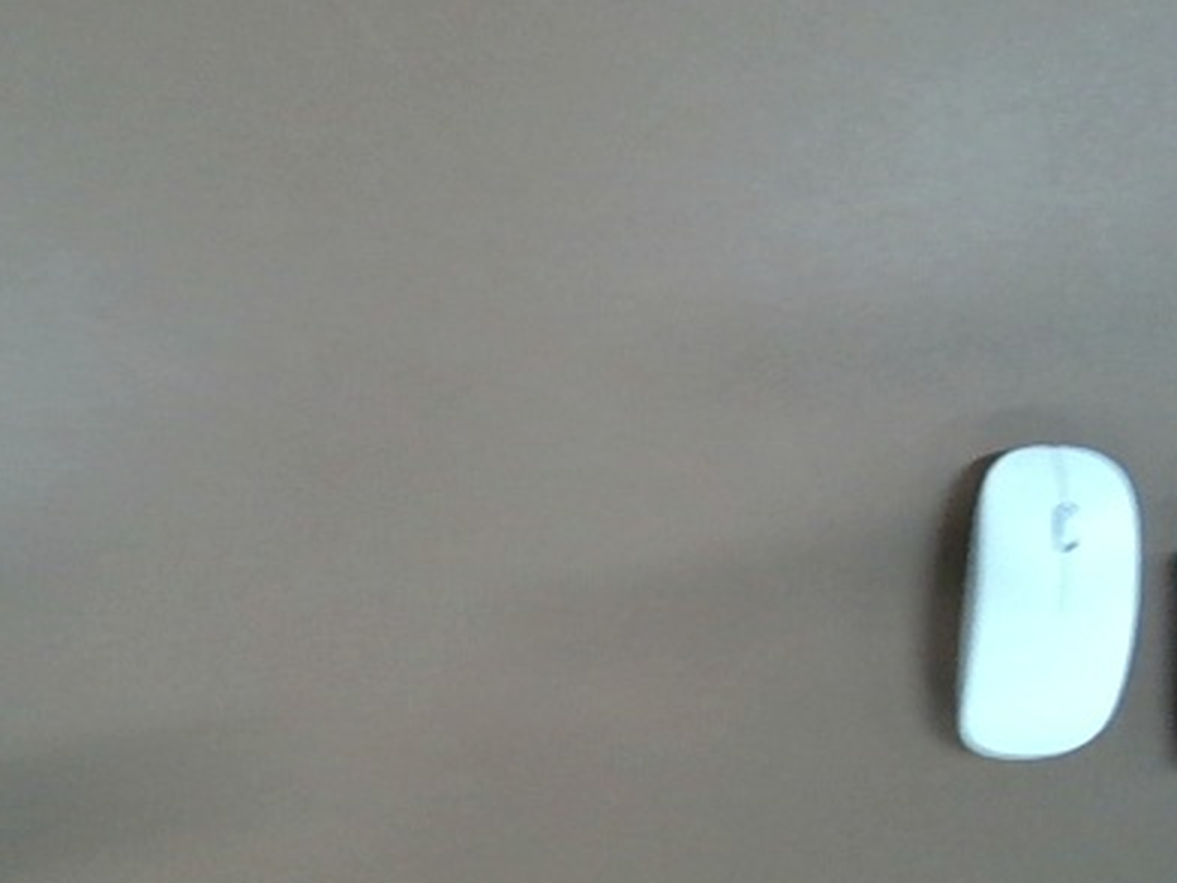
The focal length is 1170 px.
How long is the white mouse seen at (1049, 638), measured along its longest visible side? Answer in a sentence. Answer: I make the white mouse seen at (1049, 638) about 11.0 centimeters.
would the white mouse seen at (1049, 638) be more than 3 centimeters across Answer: Yes.
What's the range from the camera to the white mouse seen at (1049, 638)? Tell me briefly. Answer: Roughly 40.0 centimeters from the viewpoint.
